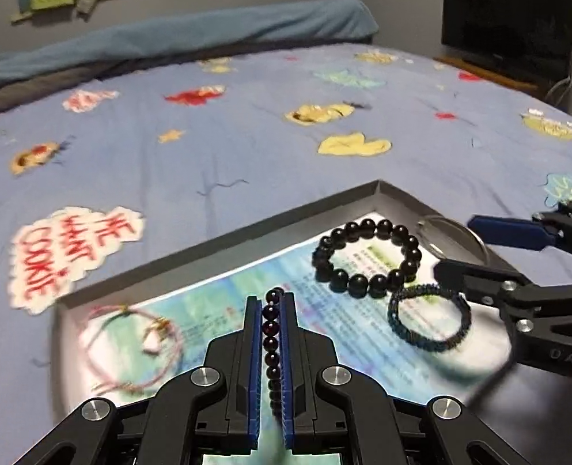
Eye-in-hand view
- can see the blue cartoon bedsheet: 1.
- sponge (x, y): Sponge not found.
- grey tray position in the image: x=215, y=252
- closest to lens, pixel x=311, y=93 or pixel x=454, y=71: Pixel x=311, y=93.
